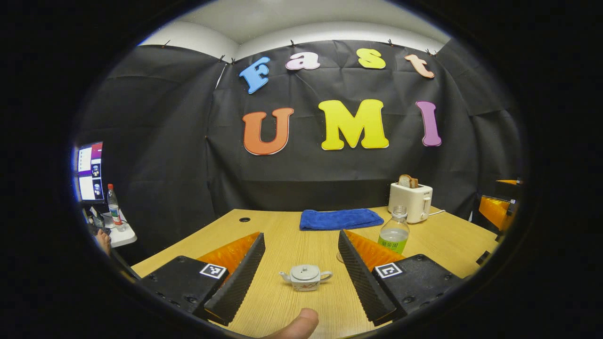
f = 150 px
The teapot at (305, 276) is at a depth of 0.219 m.
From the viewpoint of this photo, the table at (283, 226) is 0.578 m away.
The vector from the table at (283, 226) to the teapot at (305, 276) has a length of 0.369 m.
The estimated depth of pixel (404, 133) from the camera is 0.614 m.
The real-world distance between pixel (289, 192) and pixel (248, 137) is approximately 0.428 m.
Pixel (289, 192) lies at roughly 0.751 m from the camera.
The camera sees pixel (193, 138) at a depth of 0.740 m.
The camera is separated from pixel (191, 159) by 0.737 m.
